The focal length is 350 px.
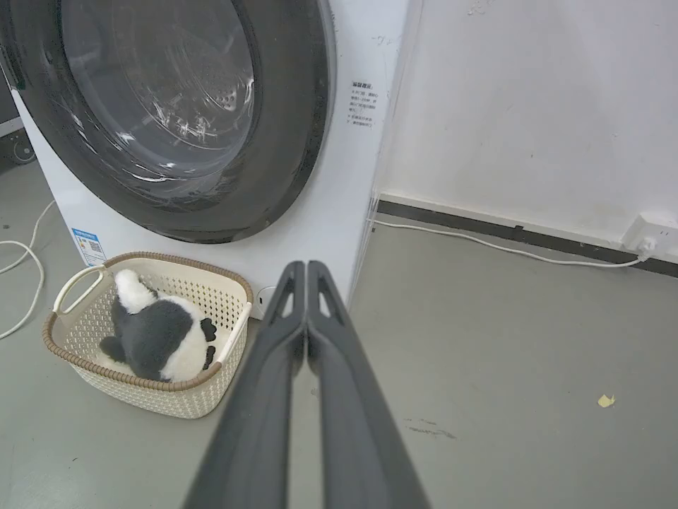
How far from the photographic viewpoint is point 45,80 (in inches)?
17.21

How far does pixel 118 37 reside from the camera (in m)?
0.43

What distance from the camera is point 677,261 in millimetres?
952

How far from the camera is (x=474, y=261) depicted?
95.8 centimetres

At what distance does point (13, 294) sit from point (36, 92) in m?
0.49

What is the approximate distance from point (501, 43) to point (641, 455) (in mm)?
815

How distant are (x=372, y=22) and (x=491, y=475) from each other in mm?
644

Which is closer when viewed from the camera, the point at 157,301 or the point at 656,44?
the point at 157,301

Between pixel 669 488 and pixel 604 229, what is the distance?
610 mm

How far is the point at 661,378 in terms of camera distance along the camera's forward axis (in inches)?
28.91

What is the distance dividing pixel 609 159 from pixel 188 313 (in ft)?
3.23

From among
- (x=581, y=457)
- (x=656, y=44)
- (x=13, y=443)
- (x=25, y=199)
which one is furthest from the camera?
(x=25, y=199)

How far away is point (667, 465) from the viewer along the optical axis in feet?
1.96

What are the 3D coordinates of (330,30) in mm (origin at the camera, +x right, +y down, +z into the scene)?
(-8, -218, 333)

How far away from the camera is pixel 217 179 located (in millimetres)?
467

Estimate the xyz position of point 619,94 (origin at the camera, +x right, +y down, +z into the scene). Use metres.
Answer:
(0.594, -0.341, 0.779)

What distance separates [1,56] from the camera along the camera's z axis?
41.1 cm

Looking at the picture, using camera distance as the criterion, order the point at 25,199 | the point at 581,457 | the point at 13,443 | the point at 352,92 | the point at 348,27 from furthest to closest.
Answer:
the point at 25,199
the point at 581,457
the point at 13,443
the point at 352,92
the point at 348,27

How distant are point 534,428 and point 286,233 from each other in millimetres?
540

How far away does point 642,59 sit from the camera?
734 millimetres

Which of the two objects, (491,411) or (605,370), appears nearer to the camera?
(491,411)

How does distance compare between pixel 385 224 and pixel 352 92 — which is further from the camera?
pixel 385 224

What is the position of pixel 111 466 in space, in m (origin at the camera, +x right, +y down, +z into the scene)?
(-0.338, 0.319, 0.474)
